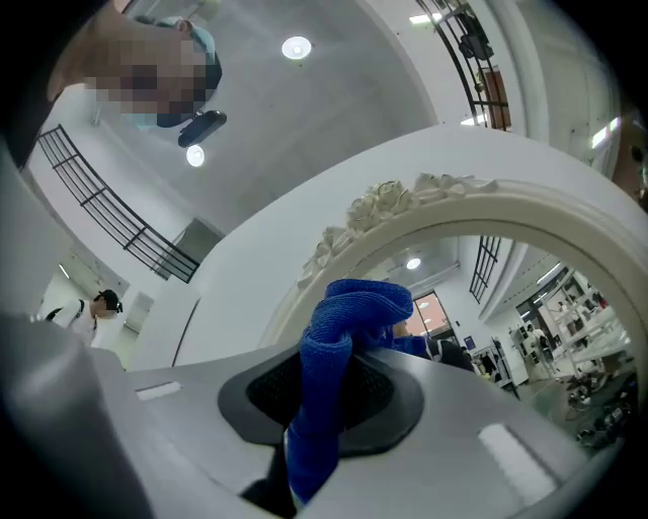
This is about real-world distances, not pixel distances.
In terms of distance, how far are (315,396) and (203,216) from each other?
5154mm

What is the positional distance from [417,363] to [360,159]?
73.5cm

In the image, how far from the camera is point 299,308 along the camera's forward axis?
205mm

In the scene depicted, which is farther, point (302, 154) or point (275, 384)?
point (302, 154)

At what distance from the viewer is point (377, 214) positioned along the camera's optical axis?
0.20 metres

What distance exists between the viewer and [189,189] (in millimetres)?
3051

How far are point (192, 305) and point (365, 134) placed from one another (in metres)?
4.03

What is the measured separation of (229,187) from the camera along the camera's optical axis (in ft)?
10.67

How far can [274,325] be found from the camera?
0.20 m

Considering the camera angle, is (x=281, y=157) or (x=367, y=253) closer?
(x=367, y=253)

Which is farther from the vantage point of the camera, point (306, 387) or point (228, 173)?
point (228, 173)

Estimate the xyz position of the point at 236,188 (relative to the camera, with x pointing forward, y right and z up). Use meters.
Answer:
(3.308, -2.175, 1.847)

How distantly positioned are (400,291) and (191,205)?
5.23 m

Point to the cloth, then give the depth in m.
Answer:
(340, 346), 0.078 m

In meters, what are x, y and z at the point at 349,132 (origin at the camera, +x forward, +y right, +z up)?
(2.686, 0.560, 2.781)

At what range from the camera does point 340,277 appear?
0.22 metres

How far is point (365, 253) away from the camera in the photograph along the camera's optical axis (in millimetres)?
218

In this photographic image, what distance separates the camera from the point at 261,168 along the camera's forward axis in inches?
121.99
